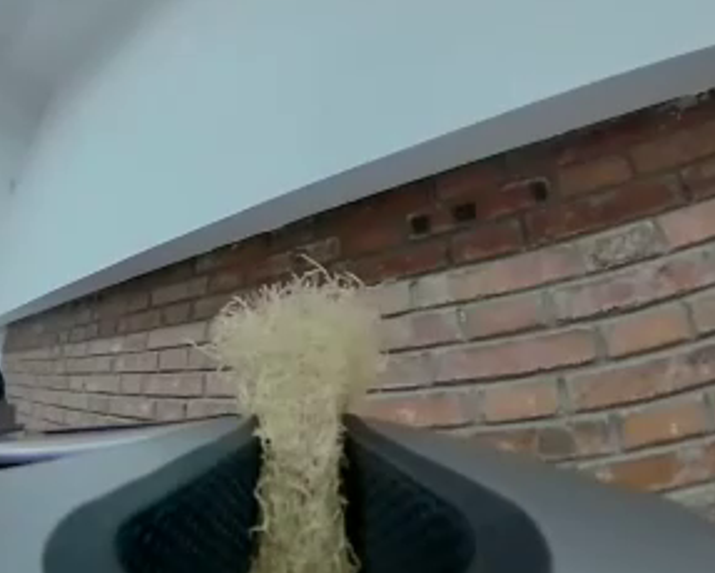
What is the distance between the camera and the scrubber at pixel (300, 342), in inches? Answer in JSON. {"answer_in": 3.9}
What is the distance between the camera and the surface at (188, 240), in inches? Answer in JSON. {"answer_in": 29.3}
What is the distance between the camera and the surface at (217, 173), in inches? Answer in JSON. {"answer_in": 28.1}
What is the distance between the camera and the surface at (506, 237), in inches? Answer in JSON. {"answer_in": 22.3}
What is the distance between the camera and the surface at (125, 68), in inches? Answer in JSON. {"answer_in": 48.9}
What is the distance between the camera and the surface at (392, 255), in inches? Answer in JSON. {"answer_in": 25.6}
